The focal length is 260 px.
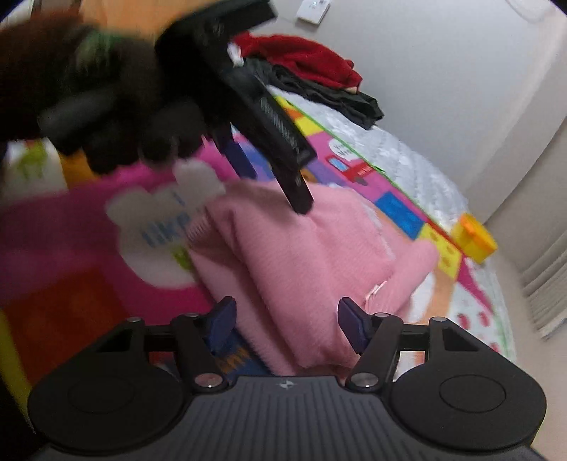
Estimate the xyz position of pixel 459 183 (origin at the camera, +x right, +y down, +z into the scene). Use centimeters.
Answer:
(84.0, -28.4, 106.2)

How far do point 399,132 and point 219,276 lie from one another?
1.19 meters

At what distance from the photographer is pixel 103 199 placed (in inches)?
7.51

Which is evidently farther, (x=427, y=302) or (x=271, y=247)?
(x=427, y=302)

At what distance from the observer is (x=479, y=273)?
453 millimetres

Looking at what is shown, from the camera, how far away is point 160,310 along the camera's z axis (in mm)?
158

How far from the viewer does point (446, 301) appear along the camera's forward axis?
1.084ft

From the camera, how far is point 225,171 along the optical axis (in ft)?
0.95

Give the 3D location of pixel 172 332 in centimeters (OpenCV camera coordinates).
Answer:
(-3.9, 3.1, 8.2)

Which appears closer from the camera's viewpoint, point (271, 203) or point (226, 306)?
point (226, 306)

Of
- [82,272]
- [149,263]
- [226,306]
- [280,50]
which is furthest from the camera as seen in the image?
[280,50]

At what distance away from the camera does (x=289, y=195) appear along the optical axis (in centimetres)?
18.5

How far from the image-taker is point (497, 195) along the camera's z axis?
0.95 meters

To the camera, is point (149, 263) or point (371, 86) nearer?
point (149, 263)

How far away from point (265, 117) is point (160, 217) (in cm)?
12.6

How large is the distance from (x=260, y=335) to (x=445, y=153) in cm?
124.8

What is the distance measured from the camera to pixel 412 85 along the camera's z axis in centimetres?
94.5

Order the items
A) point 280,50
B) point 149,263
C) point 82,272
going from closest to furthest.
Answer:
1. point 82,272
2. point 149,263
3. point 280,50

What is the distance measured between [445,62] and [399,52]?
0.22m

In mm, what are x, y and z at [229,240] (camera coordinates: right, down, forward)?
(-38, -1, 179)

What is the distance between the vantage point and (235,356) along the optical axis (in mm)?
161

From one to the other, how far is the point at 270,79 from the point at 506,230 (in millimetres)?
1321

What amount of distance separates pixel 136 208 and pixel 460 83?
1.30m
